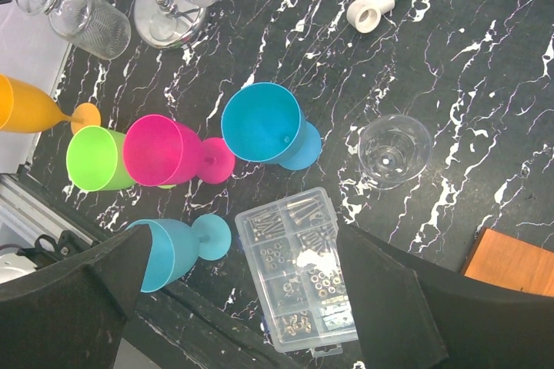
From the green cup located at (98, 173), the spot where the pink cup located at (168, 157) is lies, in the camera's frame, 3.6in right, 0.9in up and 0.5in forward.
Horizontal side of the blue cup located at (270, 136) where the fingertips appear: left
